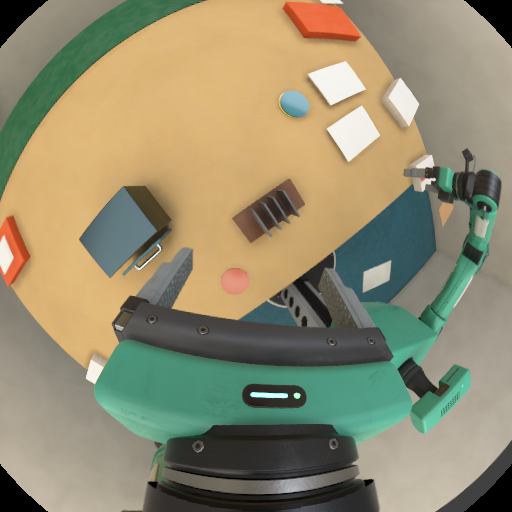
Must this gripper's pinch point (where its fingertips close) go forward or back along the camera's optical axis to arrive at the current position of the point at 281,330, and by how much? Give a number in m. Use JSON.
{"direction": "back", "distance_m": 0.090}

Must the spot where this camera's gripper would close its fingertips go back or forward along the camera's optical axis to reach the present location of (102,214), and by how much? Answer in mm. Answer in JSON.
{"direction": "forward", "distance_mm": 208}

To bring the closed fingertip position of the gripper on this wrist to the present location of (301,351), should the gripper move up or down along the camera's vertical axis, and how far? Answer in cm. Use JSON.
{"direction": "down", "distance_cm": 2.4}

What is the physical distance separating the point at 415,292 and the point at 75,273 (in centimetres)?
290.6

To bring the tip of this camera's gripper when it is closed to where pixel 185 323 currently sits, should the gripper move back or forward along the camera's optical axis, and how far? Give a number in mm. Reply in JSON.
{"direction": "back", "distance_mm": 96}

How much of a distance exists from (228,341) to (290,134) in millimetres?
644

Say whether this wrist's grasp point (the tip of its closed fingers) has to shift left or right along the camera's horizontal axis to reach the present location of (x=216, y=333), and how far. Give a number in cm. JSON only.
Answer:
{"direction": "left", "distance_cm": 1.7}

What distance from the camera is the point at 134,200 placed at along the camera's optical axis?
385mm

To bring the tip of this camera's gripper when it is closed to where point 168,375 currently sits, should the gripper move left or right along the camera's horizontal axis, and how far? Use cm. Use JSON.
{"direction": "left", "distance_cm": 2.8}

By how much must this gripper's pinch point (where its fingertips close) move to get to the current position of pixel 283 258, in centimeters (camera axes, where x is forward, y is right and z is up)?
(51.7, 9.3, 0.2)

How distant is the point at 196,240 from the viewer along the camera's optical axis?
602mm

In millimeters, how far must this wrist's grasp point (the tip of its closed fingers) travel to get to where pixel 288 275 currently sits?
559

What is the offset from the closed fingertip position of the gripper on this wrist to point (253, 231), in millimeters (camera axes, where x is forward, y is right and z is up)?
(452, -10, 87)

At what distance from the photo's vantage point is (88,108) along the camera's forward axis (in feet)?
1.189

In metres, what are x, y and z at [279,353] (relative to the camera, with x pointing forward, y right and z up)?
(0.064, 0.008, -0.034)

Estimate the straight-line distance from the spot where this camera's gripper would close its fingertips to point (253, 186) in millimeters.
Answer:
472

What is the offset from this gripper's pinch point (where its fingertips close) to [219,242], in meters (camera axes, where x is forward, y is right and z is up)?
(0.455, -0.117, 0.053)

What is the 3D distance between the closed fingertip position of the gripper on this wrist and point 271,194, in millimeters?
470

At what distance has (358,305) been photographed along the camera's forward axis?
0.387 feet

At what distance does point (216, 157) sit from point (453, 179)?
628 millimetres
